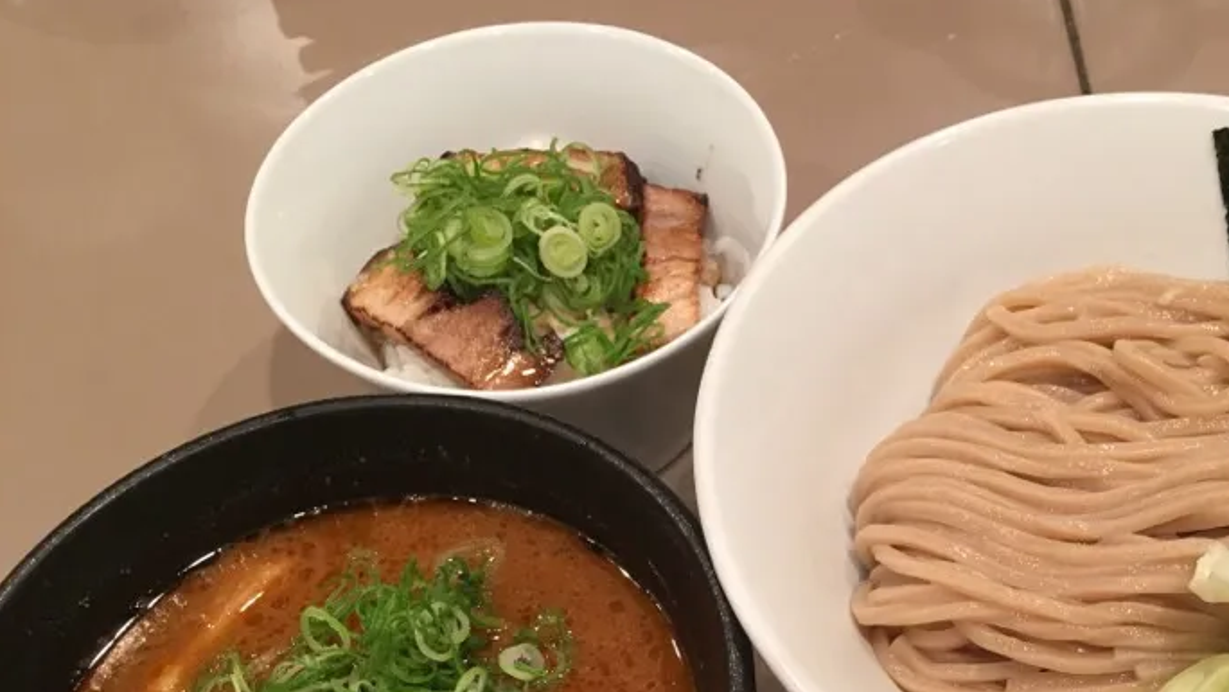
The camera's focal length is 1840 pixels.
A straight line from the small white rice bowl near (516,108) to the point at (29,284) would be fifteen centimetres long.
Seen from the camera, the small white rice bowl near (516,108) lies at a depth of forty-nine centimetres.
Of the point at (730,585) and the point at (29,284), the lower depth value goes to the point at (730,585).
